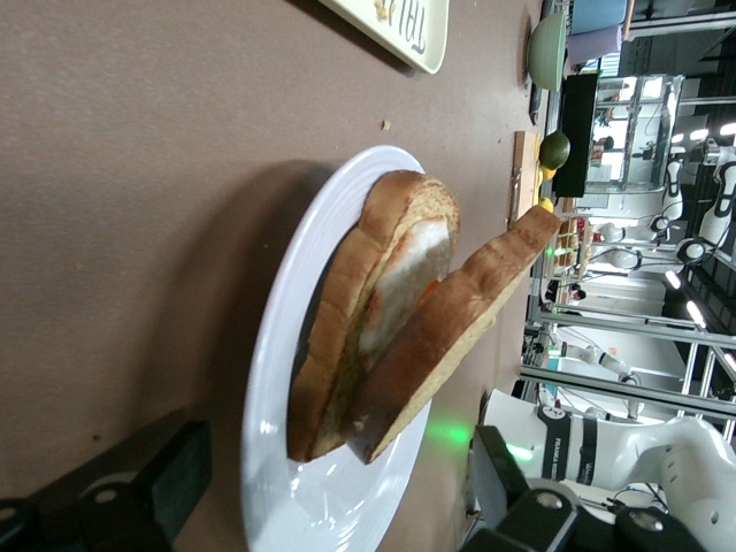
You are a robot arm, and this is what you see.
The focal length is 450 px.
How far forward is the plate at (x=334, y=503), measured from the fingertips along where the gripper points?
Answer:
5.3 centimeters
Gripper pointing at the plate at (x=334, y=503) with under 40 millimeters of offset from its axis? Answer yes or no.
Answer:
No
